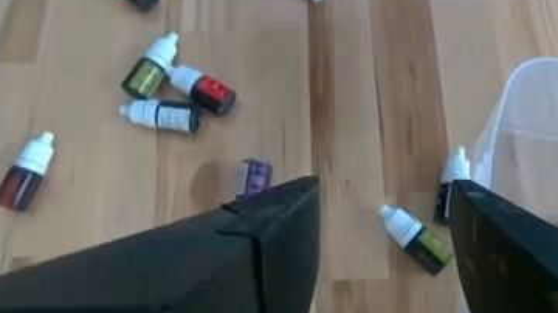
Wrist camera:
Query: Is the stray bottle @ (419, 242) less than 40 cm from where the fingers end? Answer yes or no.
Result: yes
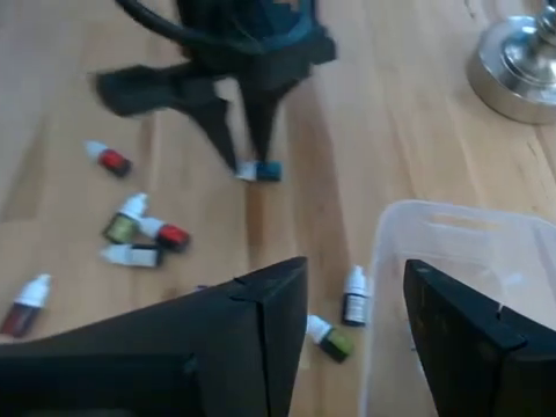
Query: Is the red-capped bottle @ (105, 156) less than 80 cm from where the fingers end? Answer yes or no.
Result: yes
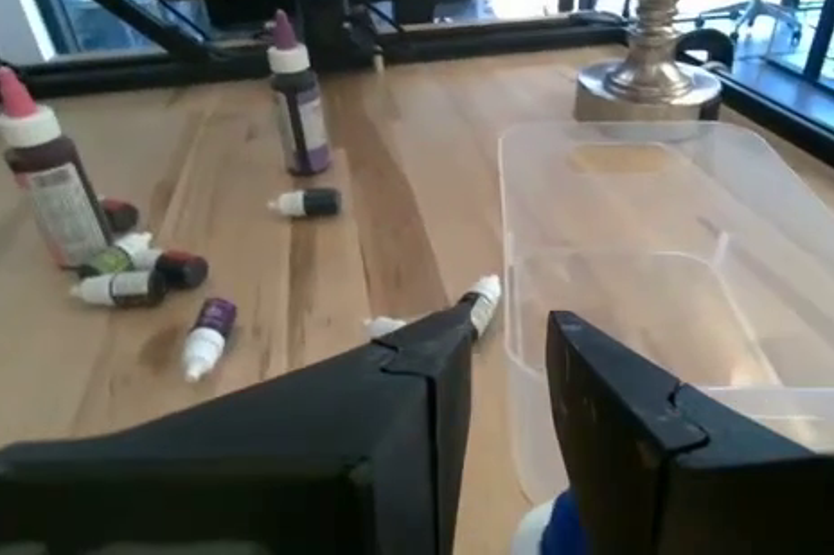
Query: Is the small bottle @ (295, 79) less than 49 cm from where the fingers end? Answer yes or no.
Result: yes
